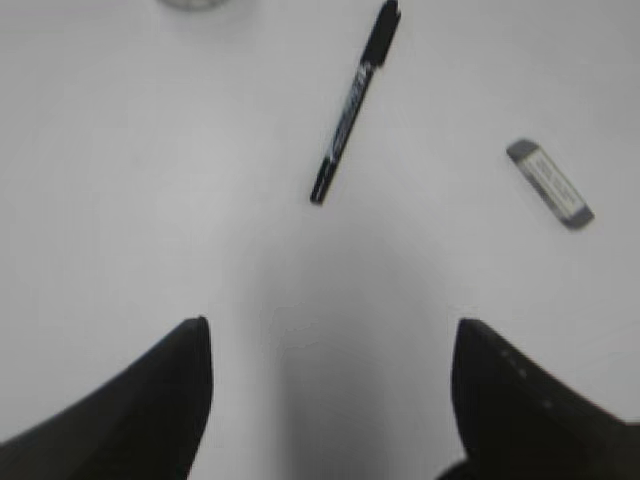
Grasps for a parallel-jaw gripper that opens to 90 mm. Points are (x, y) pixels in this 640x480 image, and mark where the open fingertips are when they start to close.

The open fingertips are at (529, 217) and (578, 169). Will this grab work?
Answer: Yes

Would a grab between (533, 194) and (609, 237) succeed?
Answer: No

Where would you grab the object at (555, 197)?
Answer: [[525, 204], [571, 167]]

